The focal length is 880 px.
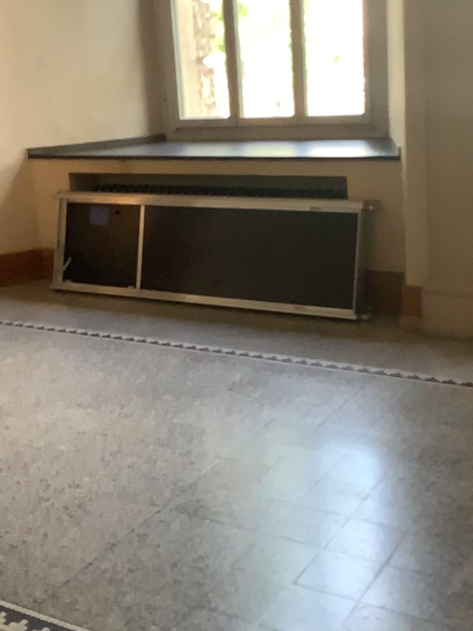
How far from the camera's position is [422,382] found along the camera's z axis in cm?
394

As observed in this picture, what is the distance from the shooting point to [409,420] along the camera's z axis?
11.6 feet

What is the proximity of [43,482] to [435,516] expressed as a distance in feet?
4.53

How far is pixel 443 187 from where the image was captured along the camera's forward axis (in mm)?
4337

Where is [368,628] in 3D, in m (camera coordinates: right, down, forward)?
(0.34, 0.80, 2.30)

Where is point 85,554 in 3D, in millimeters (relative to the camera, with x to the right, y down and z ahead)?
(-457, 718, 2745)

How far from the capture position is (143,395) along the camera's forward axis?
13.1 feet

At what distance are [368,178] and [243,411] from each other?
1791 mm

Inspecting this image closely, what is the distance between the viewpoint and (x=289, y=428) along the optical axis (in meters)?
3.54

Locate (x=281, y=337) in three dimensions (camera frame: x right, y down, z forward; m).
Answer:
(0.24, 0.11, 4.67)

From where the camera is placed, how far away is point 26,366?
4515 millimetres

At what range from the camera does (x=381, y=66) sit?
15.3 ft

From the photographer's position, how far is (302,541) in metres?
2.72

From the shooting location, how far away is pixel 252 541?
2739 mm
